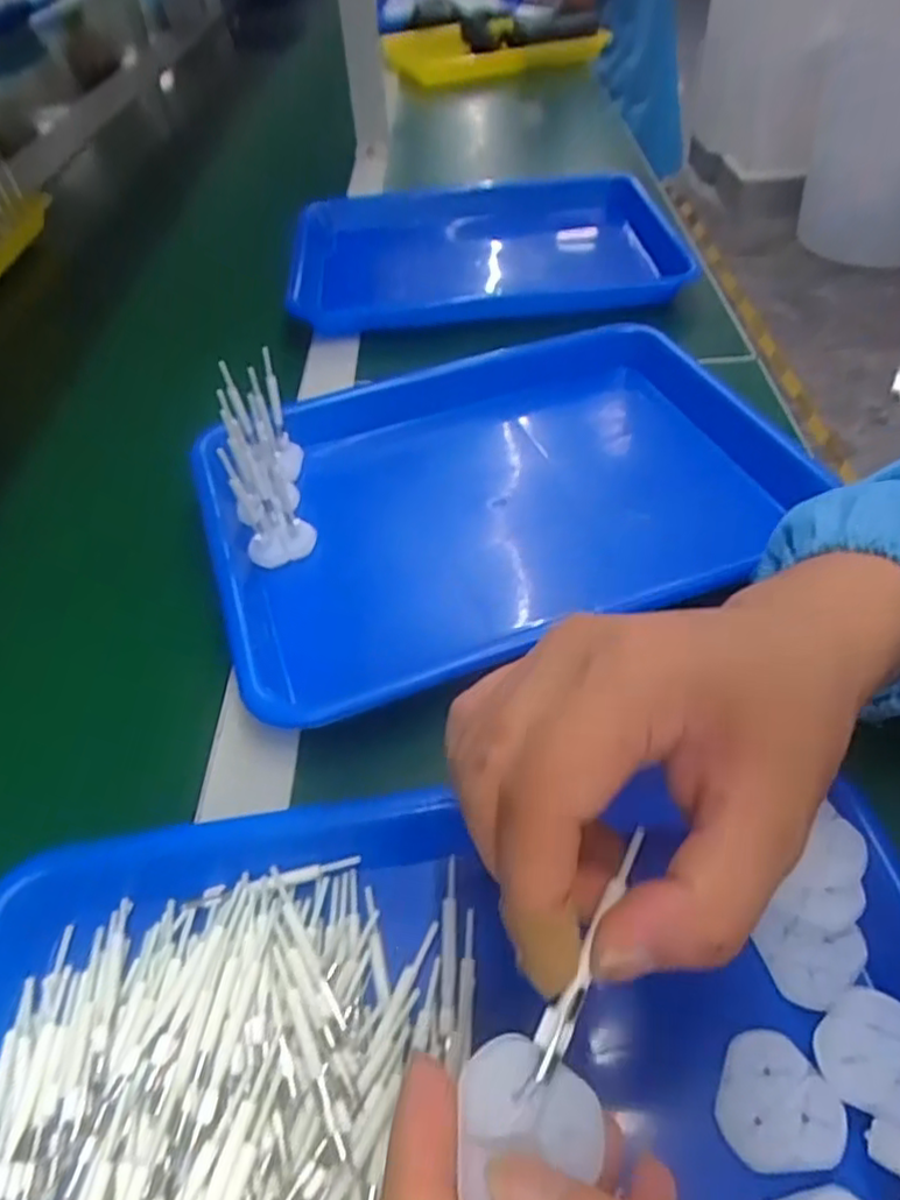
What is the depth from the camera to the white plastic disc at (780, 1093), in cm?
22.9
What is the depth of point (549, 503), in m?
0.424
